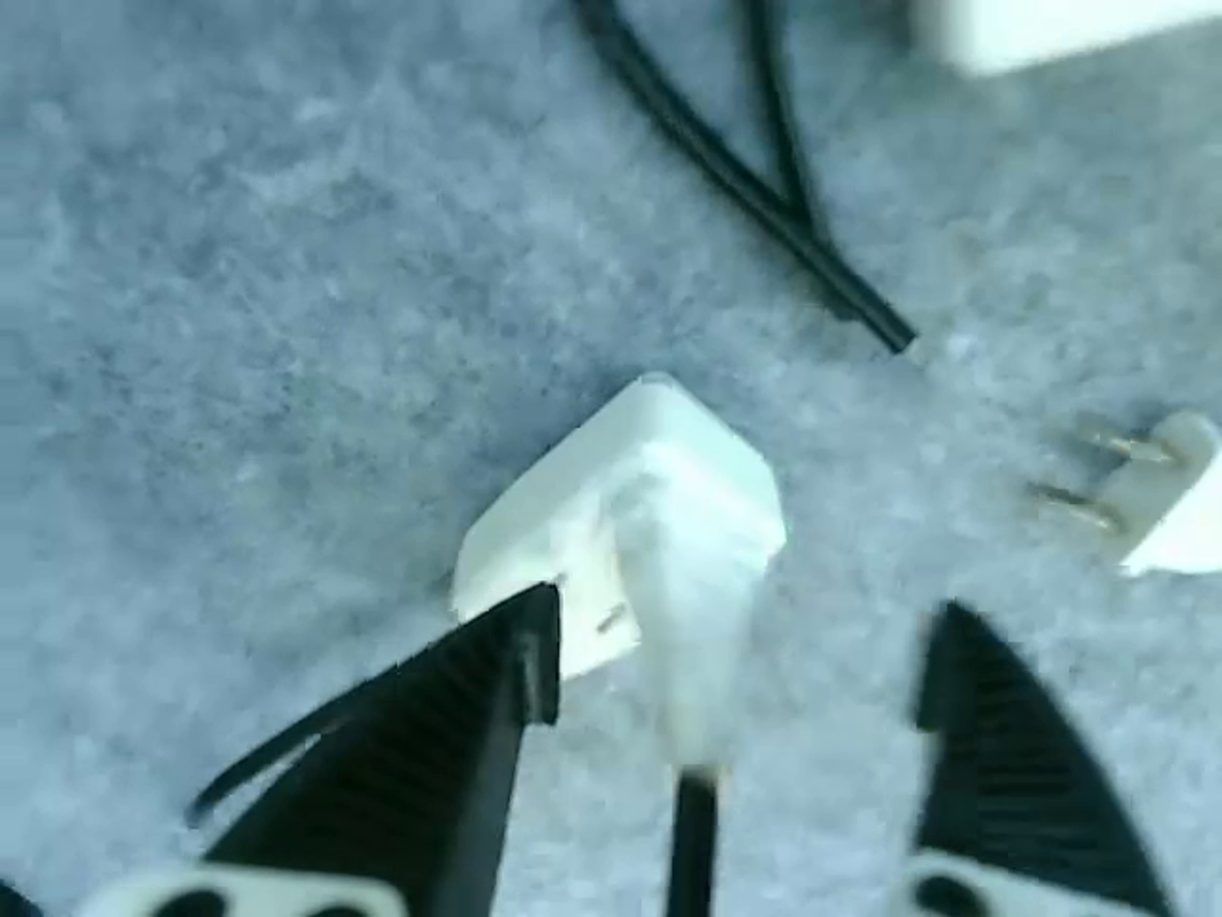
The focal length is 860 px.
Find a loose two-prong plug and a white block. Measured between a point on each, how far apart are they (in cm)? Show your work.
Loose two-prong plug: at (1146, 486), depth ≈ 12.3 cm
White block: at (573, 516), depth ≈ 12.1 cm
Difference in the image plane ≈ 8.2 cm
Depth difference = 12.3 − 12.1 = 0.2 cm
Straight-line distance = √(difference in the image plane² + depth difference²) = √(8.2² + 0.2²) = 8.2 cm
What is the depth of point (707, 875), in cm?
8.4
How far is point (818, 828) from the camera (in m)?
0.187
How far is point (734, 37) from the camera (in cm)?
10.1
